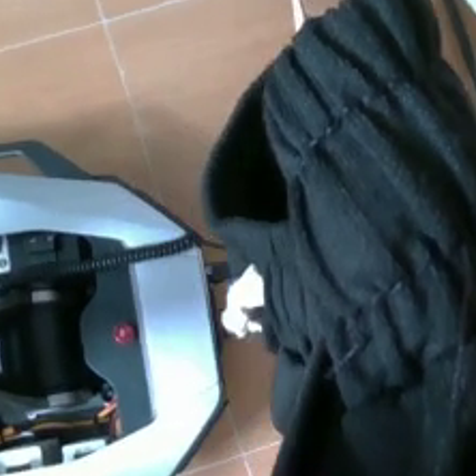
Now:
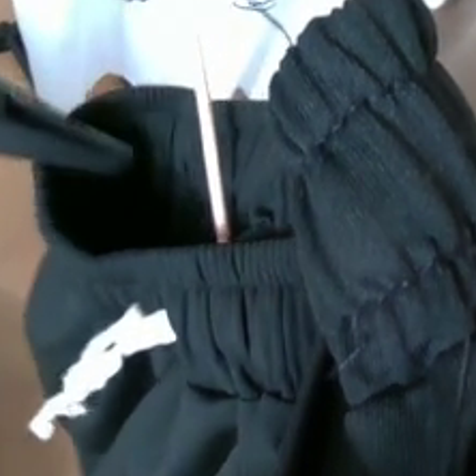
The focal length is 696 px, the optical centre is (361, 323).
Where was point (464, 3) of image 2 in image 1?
out of view
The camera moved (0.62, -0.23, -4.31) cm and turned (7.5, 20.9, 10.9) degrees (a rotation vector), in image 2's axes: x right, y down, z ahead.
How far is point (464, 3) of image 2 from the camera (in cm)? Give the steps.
Match in image 1: out of view, so can't triangulate
Depth: about 86.0 cm
